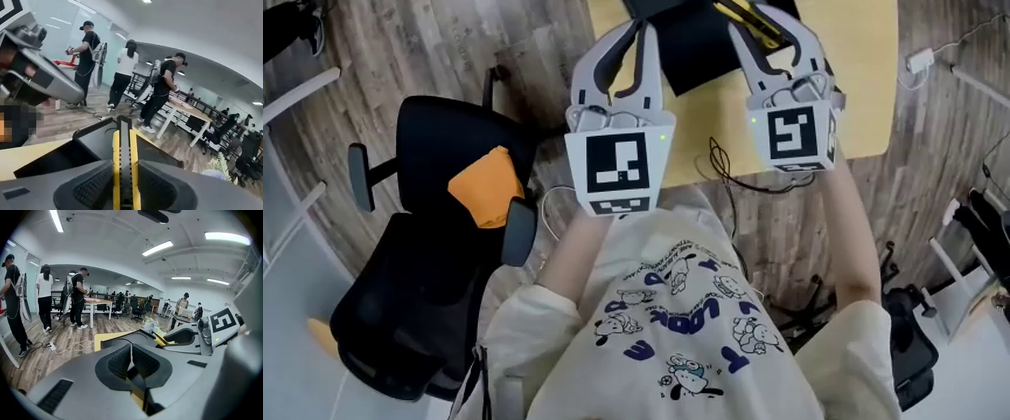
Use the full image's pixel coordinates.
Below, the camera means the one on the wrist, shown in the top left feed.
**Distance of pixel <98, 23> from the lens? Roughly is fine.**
Pixel <98, 23> sits about 259 cm away.

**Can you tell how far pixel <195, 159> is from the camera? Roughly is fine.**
About 158 cm from the camera.

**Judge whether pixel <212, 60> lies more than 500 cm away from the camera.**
no

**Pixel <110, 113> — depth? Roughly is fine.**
214 cm, roughly.

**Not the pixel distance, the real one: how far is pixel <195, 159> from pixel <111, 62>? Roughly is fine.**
Roughly 401 cm.

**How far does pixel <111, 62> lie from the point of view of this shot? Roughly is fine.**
I'd estimate 375 cm.

